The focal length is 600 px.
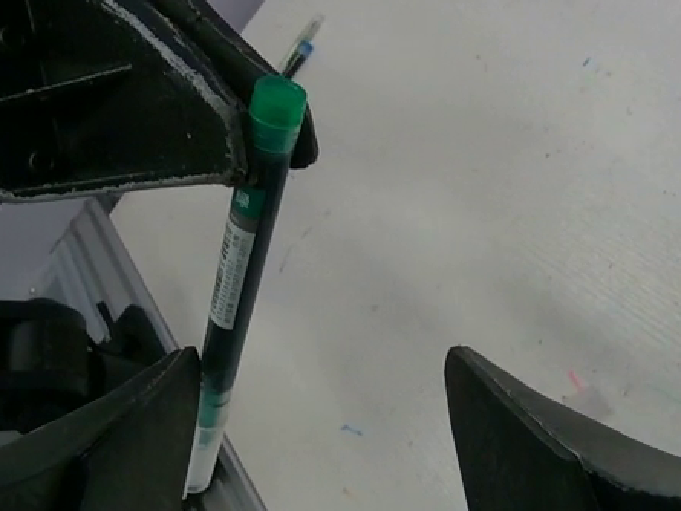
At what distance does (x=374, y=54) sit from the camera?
1.603ft

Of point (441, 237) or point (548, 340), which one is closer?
point (548, 340)

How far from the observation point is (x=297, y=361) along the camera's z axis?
42.5 cm

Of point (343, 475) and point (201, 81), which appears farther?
point (343, 475)

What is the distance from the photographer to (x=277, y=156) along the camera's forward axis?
10.6 cm

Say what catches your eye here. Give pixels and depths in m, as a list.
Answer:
- pen (242, 254): 0.120 m

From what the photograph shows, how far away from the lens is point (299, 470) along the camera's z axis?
391 millimetres

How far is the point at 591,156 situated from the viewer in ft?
1.14

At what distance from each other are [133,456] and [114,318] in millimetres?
508

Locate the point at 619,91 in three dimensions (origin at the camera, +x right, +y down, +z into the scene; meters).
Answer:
(0.161, -0.095, 0.351)

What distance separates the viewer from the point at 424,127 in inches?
16.90

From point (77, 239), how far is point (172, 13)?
0.61m

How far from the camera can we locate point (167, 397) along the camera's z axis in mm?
116

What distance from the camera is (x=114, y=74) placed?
0.397 ft

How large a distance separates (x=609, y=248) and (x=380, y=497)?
7.52 inches

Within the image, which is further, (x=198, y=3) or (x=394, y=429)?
(x=394, y=429)

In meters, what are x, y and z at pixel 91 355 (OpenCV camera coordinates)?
(-0.180, 0.072, 0.428)

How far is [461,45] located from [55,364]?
1.162ft
